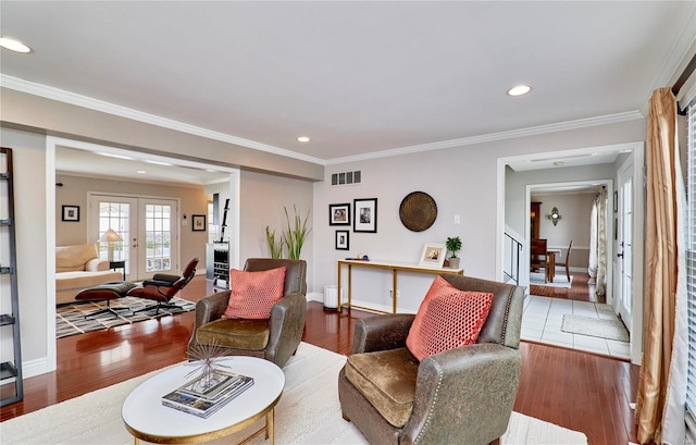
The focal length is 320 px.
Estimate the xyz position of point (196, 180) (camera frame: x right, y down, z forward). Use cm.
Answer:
(-340, -95, 714)

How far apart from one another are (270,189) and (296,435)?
348 centimetres

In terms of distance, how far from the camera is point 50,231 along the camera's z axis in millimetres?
2795

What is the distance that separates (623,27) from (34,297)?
4.60 metres

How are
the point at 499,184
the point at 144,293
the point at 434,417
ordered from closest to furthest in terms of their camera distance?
the point at 434,417
the point at 499,184
the point at 144,293

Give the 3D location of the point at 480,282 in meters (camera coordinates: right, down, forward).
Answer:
(0.85, 0.38, 2.04)

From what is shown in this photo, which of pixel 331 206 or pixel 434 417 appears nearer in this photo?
pixel 434 417

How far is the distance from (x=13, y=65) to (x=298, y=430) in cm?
309

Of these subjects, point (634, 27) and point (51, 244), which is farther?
point (51, 244)

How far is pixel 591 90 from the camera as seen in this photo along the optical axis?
253 centimetres

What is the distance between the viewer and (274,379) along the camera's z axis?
1.84m

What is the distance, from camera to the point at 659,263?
6.22ft

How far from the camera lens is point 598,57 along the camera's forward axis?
79.9 inches

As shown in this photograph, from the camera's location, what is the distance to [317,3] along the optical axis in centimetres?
156

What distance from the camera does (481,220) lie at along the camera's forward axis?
3.86 meters

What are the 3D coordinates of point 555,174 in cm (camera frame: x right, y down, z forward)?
(372, -86, 573)

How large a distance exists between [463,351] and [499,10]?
1.70 meters

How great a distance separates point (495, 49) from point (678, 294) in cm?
176

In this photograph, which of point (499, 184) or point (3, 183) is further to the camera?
point (499, 184)

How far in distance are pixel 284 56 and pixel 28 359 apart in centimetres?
324

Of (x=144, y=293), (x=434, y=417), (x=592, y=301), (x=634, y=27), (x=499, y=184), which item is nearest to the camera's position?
(x=434, y=417)

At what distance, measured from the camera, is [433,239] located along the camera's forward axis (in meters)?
4.25

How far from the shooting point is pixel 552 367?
294cm
